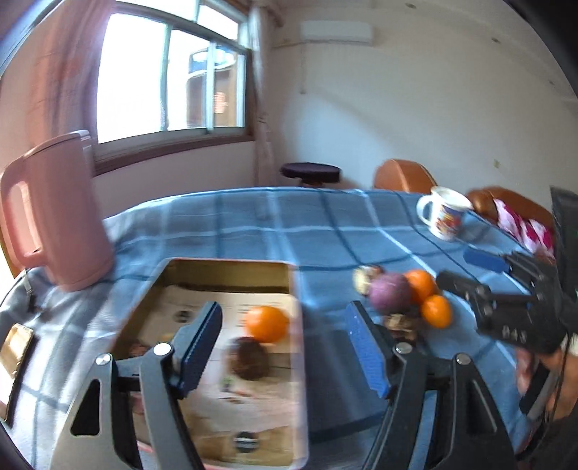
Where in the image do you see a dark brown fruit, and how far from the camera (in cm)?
[249,358], 15.1 cm

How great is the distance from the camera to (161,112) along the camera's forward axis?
3.449ft

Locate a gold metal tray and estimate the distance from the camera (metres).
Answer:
(231, 266), 0.237 metres

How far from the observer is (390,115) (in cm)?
186.7

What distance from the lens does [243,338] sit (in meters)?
0.164

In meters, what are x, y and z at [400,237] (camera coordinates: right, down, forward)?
(0.232, -0.019, 0.389)

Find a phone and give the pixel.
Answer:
(14,349)

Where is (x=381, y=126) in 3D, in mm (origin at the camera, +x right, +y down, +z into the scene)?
(1078, -1314, 1968)

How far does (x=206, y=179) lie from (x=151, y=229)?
1400 millimetres

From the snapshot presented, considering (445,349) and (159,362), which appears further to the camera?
(445,349)

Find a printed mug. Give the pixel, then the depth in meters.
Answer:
[445,212], 0.370 meters

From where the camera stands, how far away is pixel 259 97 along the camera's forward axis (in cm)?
190.7

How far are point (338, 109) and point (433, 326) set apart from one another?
8.119ft

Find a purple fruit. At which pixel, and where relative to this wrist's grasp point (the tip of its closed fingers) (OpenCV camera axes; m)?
(389, 292), offset (0.108, 0.011, 0.072)

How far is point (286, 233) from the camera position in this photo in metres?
0.364

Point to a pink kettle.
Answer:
(51,213)

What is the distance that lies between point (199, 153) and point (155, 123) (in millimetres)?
429

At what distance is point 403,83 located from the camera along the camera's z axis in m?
1.615

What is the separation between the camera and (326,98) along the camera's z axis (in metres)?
2.003

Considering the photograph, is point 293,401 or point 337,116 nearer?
point 293,401

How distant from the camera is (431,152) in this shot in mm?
1885

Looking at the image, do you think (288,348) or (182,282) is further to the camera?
(182,282)

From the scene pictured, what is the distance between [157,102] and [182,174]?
21.27 inches
